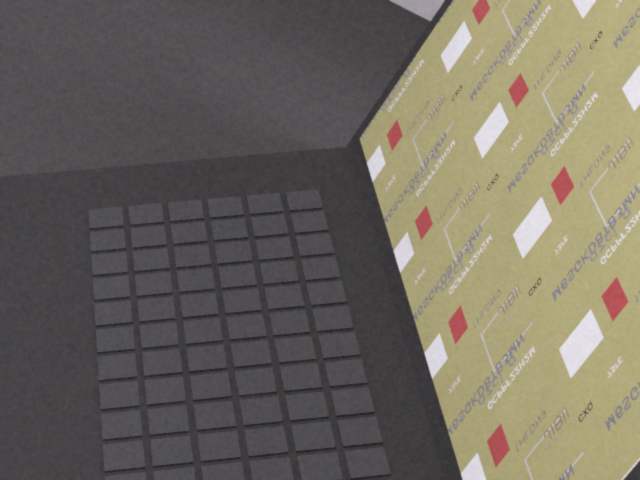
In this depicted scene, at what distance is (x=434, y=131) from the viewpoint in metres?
0.820

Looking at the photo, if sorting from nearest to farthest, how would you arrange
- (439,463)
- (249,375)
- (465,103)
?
(439,463), (249,375), (465,103)

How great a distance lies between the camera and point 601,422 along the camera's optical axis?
24.39 inches

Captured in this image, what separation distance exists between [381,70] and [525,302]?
322 millimetres

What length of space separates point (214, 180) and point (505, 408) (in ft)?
0.826

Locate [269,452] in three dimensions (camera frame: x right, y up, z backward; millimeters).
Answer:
(-20, -85, -712)

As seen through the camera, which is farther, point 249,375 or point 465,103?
point 465,103

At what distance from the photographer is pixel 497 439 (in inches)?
26.56

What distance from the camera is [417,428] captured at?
72.4cm

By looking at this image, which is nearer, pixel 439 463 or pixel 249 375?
pixel 439 463

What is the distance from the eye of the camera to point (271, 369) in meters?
0.755

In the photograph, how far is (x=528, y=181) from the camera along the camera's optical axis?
0.726m

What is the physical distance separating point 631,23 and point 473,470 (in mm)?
185

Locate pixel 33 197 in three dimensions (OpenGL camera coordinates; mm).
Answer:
(-139, 21, -867)

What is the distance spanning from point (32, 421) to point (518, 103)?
243 millimetres

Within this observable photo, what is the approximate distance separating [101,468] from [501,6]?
0.277m

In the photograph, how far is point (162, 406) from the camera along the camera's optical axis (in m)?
0.737

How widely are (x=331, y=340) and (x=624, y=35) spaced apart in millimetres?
182

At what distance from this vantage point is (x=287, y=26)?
1.033m

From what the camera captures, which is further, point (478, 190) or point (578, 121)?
point (478, 190)

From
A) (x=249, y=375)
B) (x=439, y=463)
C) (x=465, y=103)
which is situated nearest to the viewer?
(x=439, y=463)

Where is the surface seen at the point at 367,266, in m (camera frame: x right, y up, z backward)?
(0.022, -0.012, -0.816)

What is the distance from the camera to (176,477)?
700 mm
